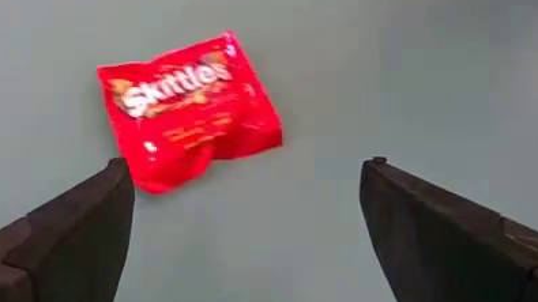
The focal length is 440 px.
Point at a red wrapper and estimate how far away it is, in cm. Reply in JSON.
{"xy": [188, 106], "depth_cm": 22.5}
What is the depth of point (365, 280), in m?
0.204
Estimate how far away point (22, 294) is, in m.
0.055
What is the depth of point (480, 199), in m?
0.232
